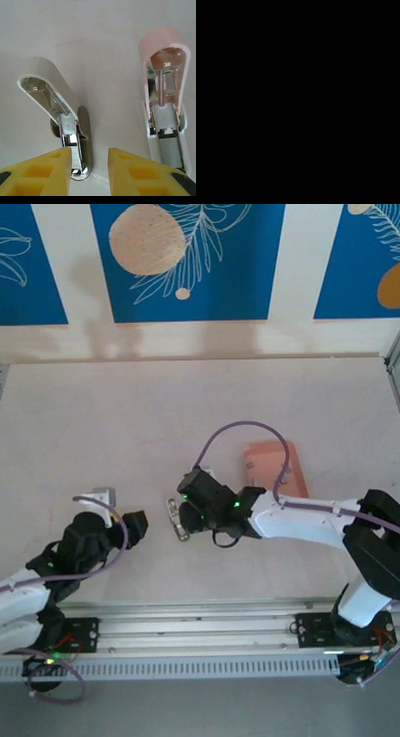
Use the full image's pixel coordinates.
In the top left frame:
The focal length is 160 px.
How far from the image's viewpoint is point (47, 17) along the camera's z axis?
0.17 meters

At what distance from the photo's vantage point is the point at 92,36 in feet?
0.51

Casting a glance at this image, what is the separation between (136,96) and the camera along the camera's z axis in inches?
5.60

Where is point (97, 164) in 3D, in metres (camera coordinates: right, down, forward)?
(-0.001, 0.061, 0.146)

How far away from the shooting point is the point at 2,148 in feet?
0.56

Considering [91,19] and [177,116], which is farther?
[91,19]

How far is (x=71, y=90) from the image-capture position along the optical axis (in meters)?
0.12

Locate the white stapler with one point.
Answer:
[50, 91]

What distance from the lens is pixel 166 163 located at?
4.70 inches

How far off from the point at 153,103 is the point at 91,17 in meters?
0.10

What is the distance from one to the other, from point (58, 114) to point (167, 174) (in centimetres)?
9.3

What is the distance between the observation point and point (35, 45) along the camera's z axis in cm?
16.9

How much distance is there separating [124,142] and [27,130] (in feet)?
0.33

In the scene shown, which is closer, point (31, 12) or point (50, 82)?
point (50, 82)

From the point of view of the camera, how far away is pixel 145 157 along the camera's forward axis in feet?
0.45

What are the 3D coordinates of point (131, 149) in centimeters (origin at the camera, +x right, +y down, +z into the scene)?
(2.9, 4.5, 14.0)

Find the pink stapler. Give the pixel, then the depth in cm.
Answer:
[164,53], 7.8 cm

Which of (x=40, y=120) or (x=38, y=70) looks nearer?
(x=38, y=70)

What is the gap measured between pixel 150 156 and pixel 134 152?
13 mm
